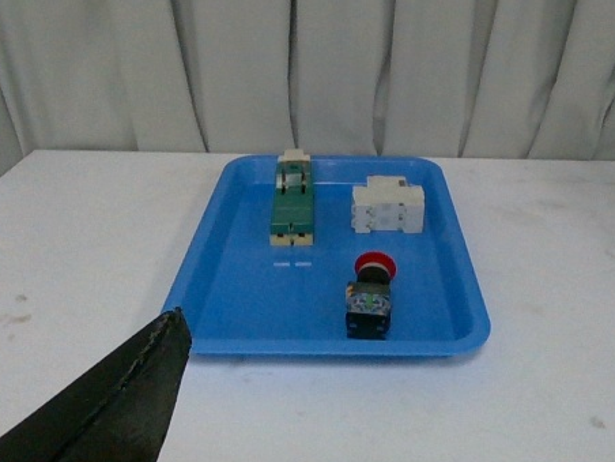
The nearer to the camera, of the white block at x=389, y=206 and the flat blue plastic tray at x=256, y=303, is the flat blue plastic tray.
The white block at x=389, y=206 has a width of 7 cm.
The flat blue plastic tray at x=256, y=303 lies at a distance from the green-and-cream block at x=293, y=201 of about 13 cm.
The green-and-cream block at x=293, y=201 is roughly 4 cm across.
